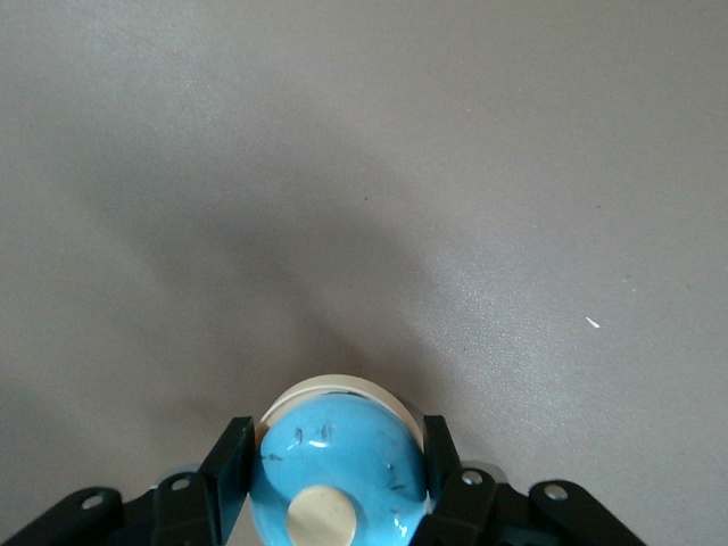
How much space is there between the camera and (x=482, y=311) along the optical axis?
0.175 meters

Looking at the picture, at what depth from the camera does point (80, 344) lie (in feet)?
0.594

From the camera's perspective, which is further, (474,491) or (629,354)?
(629,354)

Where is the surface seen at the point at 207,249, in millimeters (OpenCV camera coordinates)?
(-65, -10, 179)

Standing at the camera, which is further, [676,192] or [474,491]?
[676,192]

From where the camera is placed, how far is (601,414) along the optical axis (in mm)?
174

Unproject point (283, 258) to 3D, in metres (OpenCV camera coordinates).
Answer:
(-0.033, -0.006, 0.178)

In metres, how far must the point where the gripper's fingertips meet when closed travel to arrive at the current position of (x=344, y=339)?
0.036

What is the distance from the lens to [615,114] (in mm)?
173

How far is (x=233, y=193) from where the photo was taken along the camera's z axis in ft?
0.585

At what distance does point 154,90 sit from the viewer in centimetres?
17.9

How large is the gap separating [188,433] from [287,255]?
3.31 inches

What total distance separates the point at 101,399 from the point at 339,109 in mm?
154

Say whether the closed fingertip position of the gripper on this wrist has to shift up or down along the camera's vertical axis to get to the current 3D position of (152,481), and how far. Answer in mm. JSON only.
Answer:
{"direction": "down", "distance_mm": 26}

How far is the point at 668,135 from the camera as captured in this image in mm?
172

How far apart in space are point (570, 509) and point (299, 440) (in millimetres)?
73

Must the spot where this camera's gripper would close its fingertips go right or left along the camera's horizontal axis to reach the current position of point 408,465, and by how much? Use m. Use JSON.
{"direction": "right", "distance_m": 0.024}

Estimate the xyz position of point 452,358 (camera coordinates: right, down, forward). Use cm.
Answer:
(3.4, 3.4, 17.6)

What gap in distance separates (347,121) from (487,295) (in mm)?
89

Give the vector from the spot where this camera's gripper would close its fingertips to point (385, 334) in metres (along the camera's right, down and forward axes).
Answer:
(0.018, -0.036, 0.013)

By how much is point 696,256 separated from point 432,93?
12.3cm

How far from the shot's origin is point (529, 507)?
0.345ft

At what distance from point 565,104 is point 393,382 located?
0.131m

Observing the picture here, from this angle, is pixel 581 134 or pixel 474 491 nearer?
pixel 474 491

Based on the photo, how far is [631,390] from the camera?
0.570 ft
